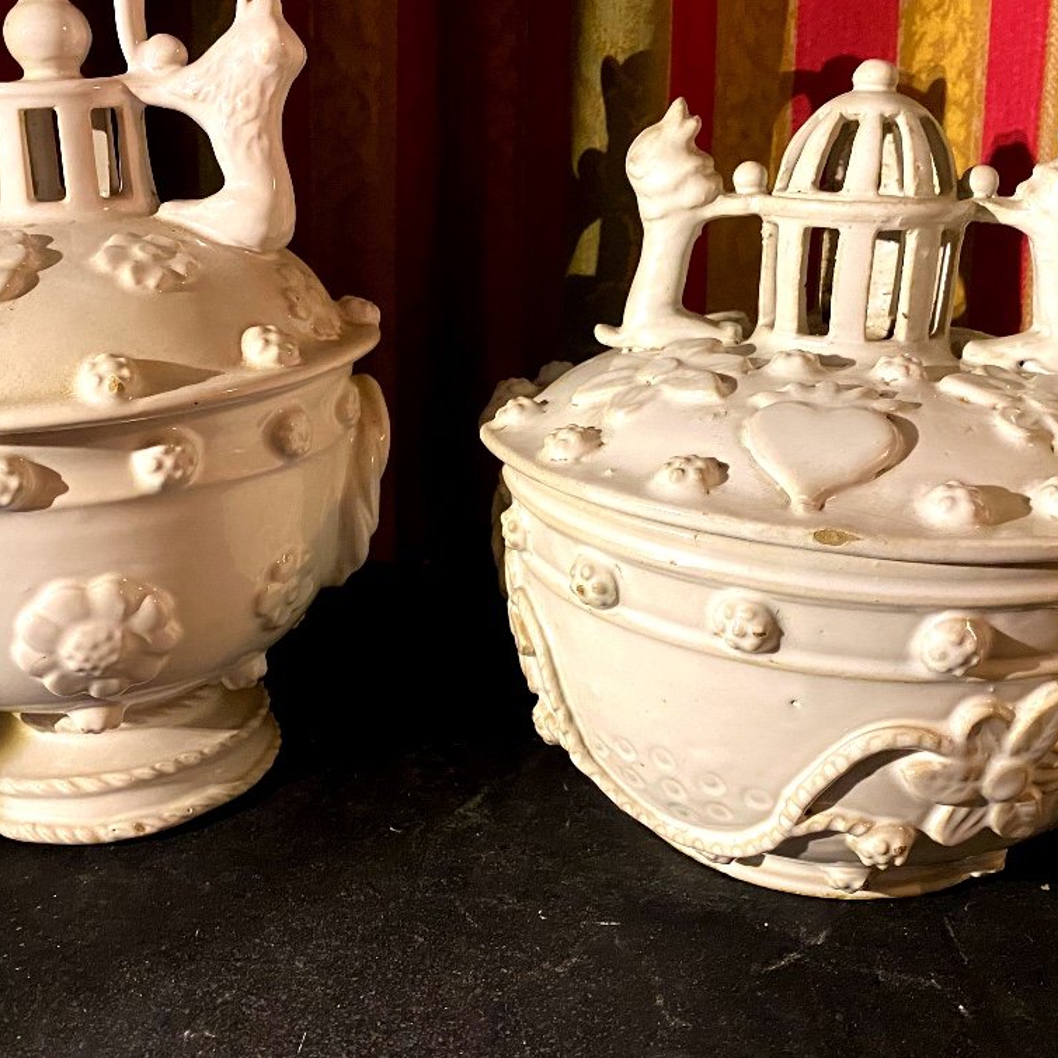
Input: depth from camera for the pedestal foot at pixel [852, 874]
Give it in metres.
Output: Around 0.64 m
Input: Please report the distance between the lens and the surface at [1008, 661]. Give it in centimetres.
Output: Around 58 cm
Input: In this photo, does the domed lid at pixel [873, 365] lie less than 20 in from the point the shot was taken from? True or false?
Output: False
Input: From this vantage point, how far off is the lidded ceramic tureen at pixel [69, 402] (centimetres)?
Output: Around 61 cm
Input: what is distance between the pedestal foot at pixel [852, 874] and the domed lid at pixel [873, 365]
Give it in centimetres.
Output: Around 18 cm
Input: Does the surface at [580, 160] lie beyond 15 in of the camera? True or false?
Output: True
